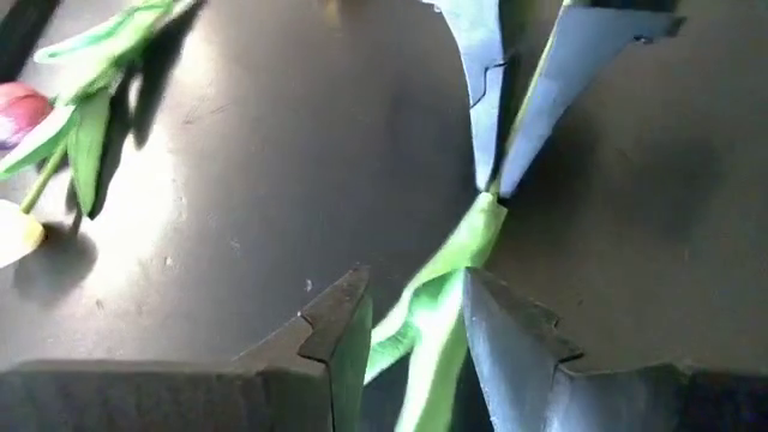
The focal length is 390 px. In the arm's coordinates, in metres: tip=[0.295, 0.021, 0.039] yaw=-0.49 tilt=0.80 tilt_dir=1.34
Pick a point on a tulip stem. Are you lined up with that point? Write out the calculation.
Tulip stem: at (54, 161)
Spot straight below the gripper: (439, 309)
Offset right in the image ~ -0.215 m
Offset up in the image ~ 0.093 m
Image right, in the arm's axes = (cos(yaw), sin(yaw)) = (cos(-0.49), sin(-0.49)) = (0.882, -0.471)
Image up, in the arm's axes = (-sin(yaw), cos(yaw)) = (0.471, 0.882)
Move = offset right * image right + offset up * image up = -0.215 * (0.882, -0.471) + 0.093 * (0.471, 0.882) = (-0.146, 0.183) m
New position = tip + move = (0.295, 0.021) + (-0.146, 0.183) = (0.149, 0.204) m
Length of the move = sqrt((-0.146)**2 + 0.183**2) = 0.234 m
Lined up (within 0.02 m)? 0.234 >= 0.02, so no
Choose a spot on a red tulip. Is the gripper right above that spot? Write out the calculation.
Red tulip: at (25, 106)
Spot straight below the gripper: (439, 309)
Offset right in the image ~ -0.232 m
Offset up in the image ~ 0.125 m
Image right, in the arm's axes = (cos(yaw), sin(yaw)) = (cos(-0.49), sin(-0.49)) = (0.882, -0.471)
Image up, in the arm's axes = (-sin(yaw), cos(yaw)) = (0.471, 0.882)
Move = offset right * image right + offset up * image up = -0.232 * (0.882, -0.471) + 0.125 * (0.471, 0.882) = (-0.146, 0.220) m
New position = tip + move = (0.295, 0.021) + (-0.146, 0.220) = (0.149, 0.241) m
Length of the move = sqrt((-0.146)**2 + 0.220**2) = 0.264 m
Lined up (within 0.02 m)? 0.264 >= 0.02, so no
